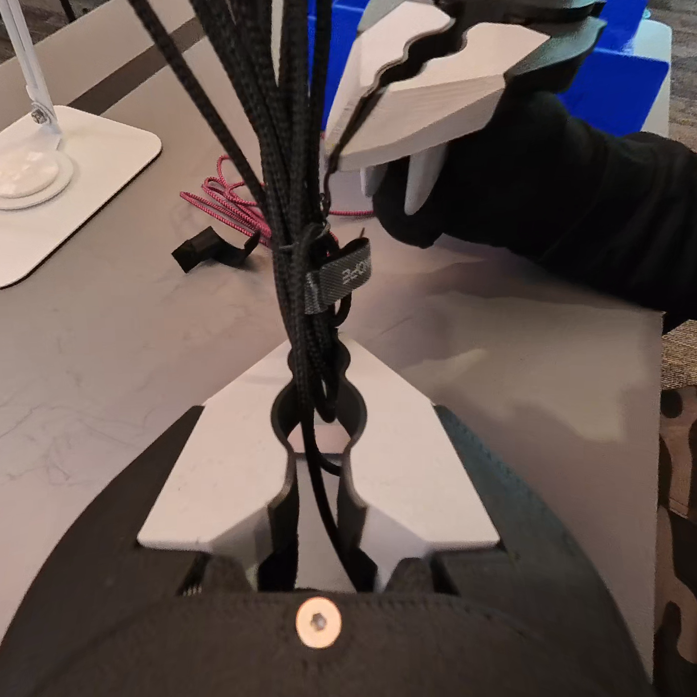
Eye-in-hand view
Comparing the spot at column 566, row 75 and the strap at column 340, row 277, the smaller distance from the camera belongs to the strap at column 340, row 277.
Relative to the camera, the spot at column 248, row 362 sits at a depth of 25.2 cm.
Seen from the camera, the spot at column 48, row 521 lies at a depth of 18.8 cm.
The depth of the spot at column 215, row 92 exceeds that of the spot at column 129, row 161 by 7.7 cm.
